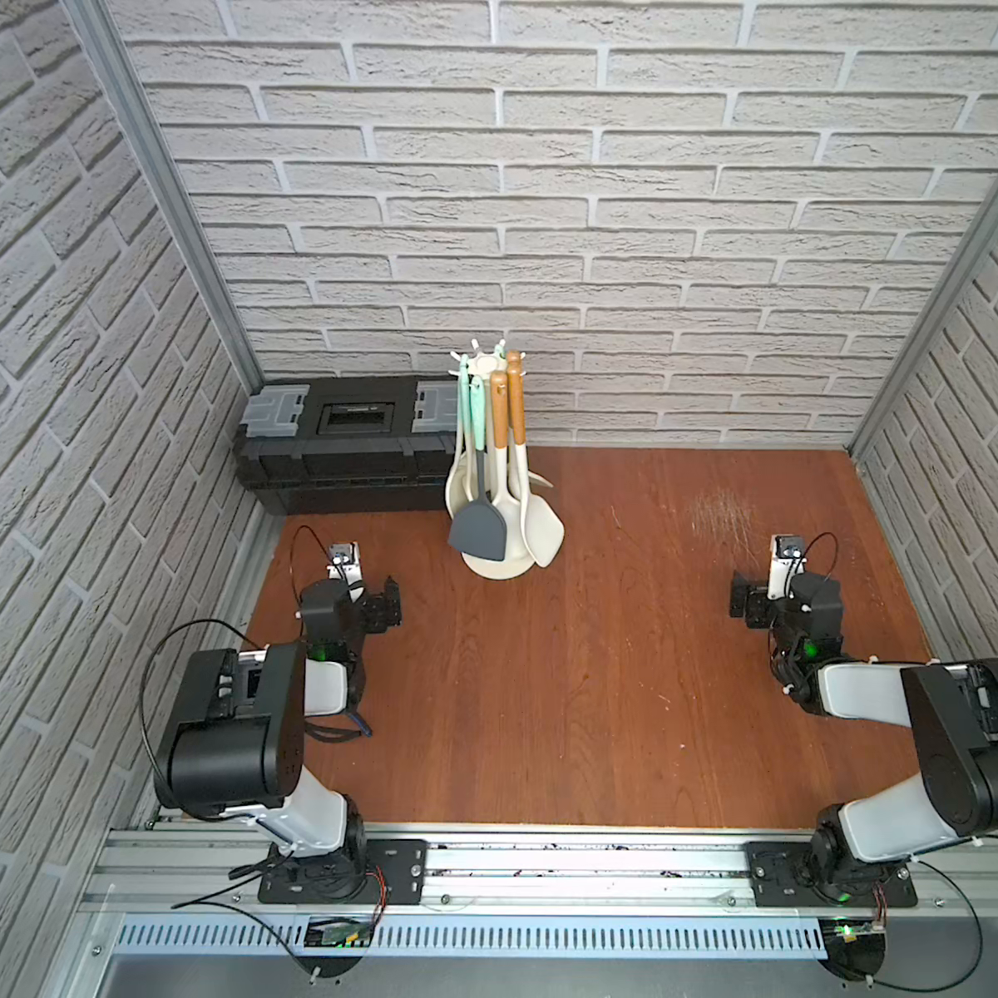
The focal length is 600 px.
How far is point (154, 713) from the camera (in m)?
0.865
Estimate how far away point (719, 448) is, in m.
1.263
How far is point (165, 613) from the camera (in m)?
0.882
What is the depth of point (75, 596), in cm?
70.9
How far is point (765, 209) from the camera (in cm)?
90.2
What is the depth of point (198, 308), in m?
0.967
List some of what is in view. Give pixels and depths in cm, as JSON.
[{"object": "black plastic toolbox", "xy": [303, 446], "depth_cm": 98.5}]
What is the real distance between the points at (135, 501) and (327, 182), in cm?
52.2
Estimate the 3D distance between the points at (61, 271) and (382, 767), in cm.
72.4
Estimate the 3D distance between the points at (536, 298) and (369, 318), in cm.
29.2
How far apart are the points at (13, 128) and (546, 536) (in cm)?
78.3
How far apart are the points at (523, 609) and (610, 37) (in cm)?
79.3
